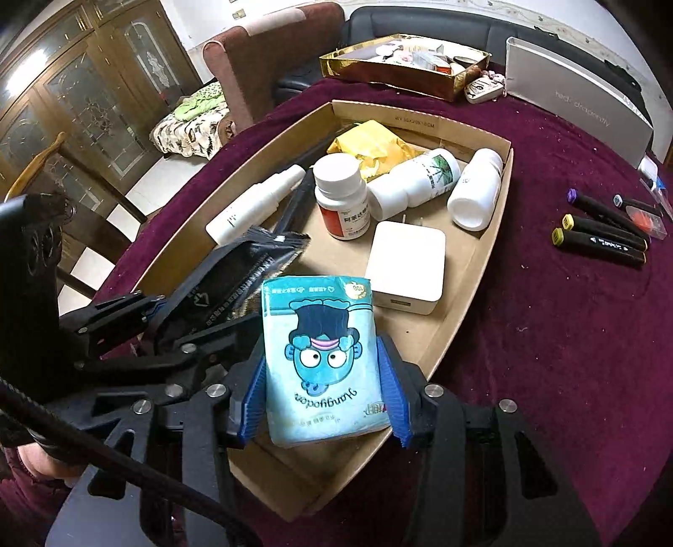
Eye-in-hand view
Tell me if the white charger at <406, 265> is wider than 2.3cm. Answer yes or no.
Yes
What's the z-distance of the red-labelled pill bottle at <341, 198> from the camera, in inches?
6.0in
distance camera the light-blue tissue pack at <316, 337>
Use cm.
10.5cm
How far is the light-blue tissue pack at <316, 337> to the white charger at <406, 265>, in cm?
7.1cm
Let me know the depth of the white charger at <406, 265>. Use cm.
14.3cm
